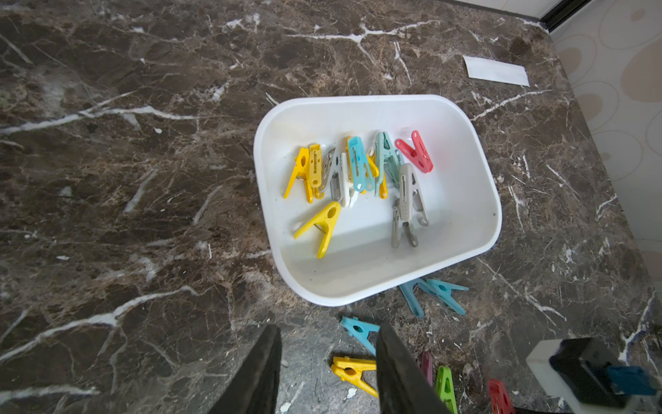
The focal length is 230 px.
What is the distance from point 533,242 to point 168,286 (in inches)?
18.53

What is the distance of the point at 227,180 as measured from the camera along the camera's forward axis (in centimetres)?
22.9

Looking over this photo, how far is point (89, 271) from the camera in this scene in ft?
0.595

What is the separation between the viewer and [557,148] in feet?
1.375

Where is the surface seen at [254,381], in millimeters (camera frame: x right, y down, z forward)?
(-21, 47, 66)

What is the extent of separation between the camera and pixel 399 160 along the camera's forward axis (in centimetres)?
28.7

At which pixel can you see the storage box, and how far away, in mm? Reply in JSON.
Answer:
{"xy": [465, 200], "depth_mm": 279}

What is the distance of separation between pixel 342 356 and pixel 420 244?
0.144 m

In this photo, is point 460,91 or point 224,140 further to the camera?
point 460,91

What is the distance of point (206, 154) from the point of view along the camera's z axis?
22.8cm

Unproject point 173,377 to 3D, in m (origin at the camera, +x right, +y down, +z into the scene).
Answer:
(-0.122, 0.127, 0.183)

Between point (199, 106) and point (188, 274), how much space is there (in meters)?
0.155

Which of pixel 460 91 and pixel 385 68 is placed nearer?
pixel 385 68

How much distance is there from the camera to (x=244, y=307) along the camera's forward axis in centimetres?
21.0

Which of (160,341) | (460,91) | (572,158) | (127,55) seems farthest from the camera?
(572,158)

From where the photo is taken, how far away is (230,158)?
234mm

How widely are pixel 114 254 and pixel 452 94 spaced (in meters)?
0.456

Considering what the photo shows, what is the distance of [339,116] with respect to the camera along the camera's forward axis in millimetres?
231
